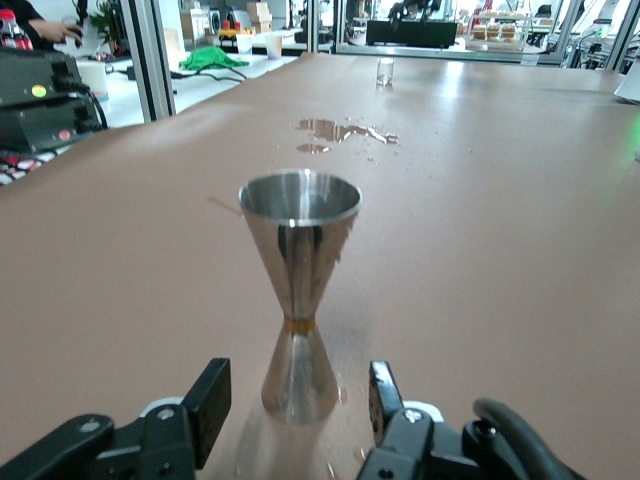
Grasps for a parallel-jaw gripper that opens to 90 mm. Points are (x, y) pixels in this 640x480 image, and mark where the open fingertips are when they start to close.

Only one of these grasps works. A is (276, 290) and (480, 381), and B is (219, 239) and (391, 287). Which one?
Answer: B

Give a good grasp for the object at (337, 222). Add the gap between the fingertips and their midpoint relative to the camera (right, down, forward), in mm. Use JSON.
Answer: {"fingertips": [[216, 258], [383, 258]], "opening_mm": 71, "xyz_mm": [-9, 6, 164]}

